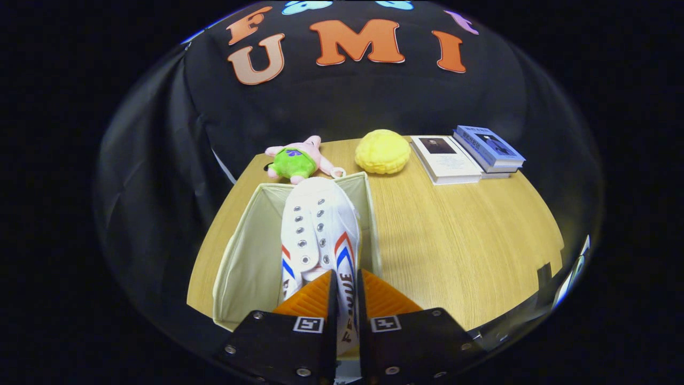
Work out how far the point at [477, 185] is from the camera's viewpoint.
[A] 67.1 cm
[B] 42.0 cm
[B]
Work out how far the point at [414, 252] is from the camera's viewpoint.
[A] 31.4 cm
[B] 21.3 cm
[A]
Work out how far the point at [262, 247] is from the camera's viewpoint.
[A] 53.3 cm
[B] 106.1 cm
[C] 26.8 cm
[C]
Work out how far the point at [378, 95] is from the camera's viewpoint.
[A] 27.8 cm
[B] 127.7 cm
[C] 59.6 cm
[C]
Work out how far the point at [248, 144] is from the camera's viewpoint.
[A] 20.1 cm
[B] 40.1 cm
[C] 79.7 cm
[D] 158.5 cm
[C]
